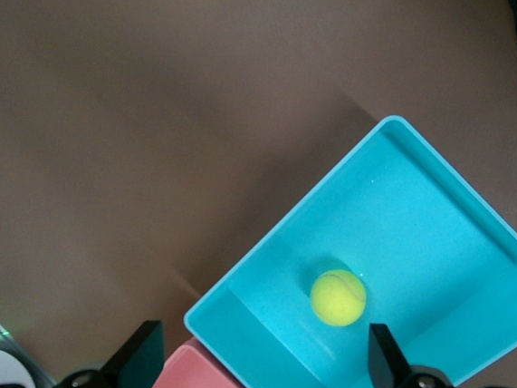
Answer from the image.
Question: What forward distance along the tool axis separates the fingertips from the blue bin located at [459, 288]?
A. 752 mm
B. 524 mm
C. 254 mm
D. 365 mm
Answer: C.

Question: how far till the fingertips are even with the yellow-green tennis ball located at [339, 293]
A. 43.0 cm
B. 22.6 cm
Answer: B.

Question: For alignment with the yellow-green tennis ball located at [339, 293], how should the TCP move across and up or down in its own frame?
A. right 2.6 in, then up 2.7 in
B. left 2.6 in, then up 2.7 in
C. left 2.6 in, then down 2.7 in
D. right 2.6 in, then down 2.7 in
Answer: D.

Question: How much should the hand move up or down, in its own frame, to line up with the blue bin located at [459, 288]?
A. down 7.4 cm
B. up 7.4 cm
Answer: A.

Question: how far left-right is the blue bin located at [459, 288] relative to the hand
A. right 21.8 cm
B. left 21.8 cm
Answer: A.

